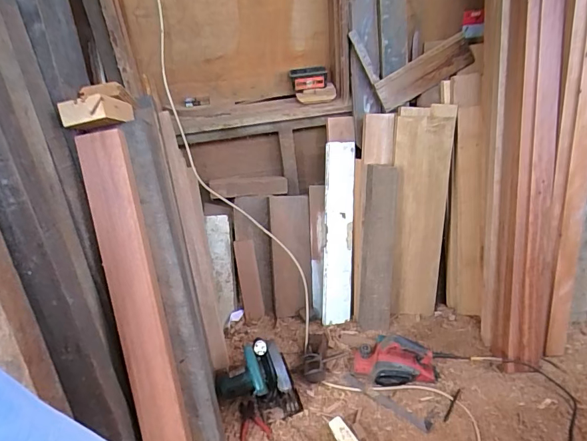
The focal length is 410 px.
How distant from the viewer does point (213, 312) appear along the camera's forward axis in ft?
4.472

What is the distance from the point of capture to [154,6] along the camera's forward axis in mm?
1186

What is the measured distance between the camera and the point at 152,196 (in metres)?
1.044

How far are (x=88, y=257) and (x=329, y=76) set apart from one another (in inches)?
40.52

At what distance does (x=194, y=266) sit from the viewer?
132.7 cm

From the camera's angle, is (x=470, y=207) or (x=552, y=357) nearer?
(x=552, y=357)

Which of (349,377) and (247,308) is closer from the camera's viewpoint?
(349,377)

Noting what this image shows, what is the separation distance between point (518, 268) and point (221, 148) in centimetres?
111.2

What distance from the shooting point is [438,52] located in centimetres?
161.5

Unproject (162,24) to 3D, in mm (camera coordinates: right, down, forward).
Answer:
(-391, -581, 1221)

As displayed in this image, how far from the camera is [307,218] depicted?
1651 mm

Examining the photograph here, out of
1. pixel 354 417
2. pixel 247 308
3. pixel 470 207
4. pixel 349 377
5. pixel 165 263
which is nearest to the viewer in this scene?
pixel 165 263

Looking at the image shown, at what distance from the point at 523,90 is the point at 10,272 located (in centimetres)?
147.5

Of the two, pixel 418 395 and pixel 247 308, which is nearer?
pixel 418 395

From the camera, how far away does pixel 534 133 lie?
128.3cm

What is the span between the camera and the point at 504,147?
140.0 cm

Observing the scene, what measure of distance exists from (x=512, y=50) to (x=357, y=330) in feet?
3.664

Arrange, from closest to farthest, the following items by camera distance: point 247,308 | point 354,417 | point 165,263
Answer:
point 165,263
point 354,417
point 247,308

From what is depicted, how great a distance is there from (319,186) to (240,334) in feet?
2.154

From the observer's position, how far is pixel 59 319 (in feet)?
2.935

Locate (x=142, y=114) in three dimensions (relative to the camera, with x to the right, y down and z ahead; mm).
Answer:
(-408, -286, 1105)

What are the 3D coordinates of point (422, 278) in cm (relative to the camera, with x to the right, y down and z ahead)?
(50.4, 22.4, 159.8)

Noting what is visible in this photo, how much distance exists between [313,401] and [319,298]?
0.429 meters
